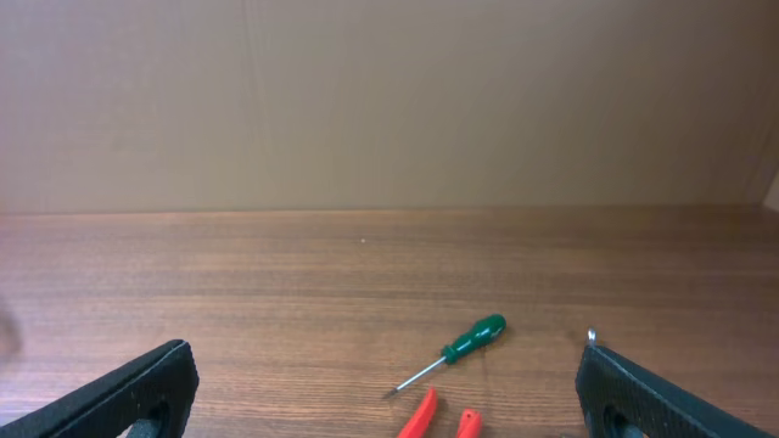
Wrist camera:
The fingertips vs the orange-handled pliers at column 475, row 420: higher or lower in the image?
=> higher
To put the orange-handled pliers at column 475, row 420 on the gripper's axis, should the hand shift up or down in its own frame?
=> down
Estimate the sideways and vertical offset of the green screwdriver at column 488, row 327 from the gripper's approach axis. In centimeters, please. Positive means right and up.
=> 9.1, -16.7
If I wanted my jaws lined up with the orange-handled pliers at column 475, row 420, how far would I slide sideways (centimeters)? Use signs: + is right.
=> 6.1
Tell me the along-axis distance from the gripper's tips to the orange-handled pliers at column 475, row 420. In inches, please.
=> 4.7
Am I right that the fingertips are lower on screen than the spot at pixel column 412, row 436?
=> no
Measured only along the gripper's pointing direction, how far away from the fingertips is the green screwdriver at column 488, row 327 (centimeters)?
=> 21.2
